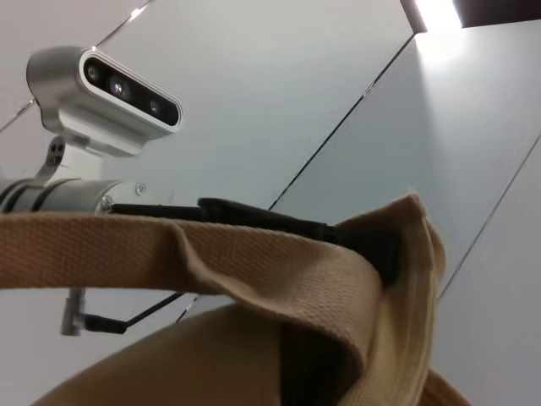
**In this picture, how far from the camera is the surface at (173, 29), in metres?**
0.812

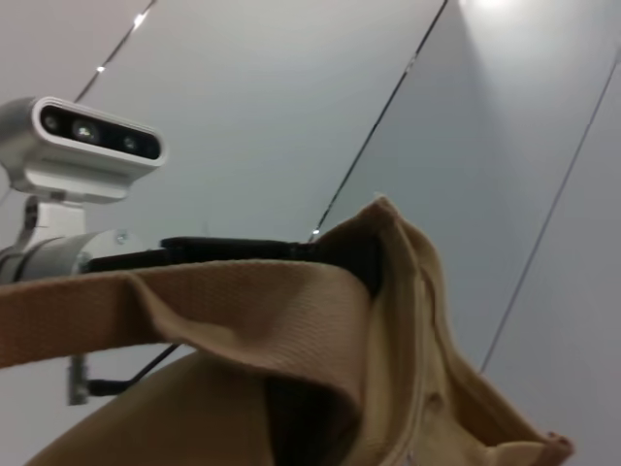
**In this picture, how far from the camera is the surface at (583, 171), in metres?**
0.694

